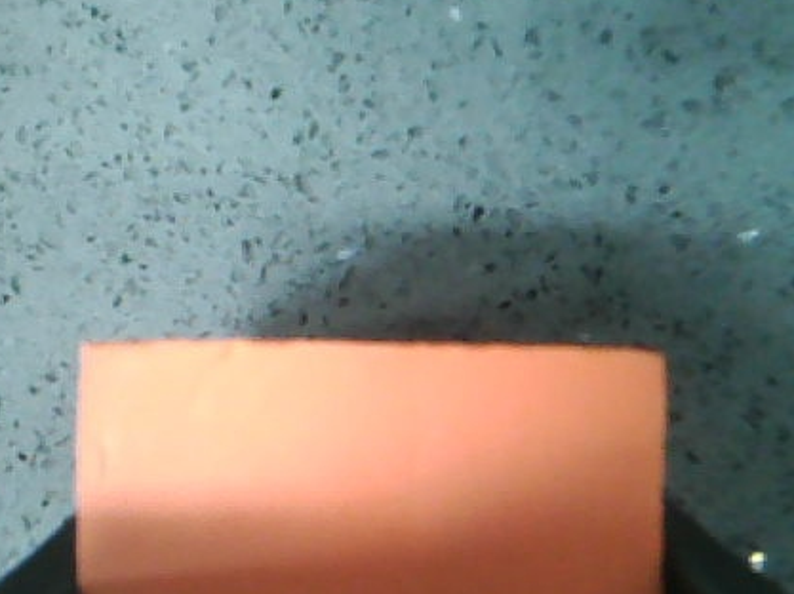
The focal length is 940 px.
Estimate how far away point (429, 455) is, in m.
0.088
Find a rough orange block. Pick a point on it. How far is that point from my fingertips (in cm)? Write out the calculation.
Where the fingertips would meet: at (389, 543), depth ≈ 11.7 cm
Rough orange block: at (360, 554), depth ≈ 8.7 cm
Forward = object depth - fingertip depth = 8.7 - 11.7 = -3.0 cm
Right of the fingertips ≈ -0.3 cm
Down from the fingertips ≈ -0.7 cm
Total distance = sqrt(forward^2 + right^2 + down^2) = sqrt((-3.0)^2 + (-0.3)^2 + (-0.7)^2) = 3.1 cm
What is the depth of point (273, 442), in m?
0.090
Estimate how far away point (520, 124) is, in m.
0.165
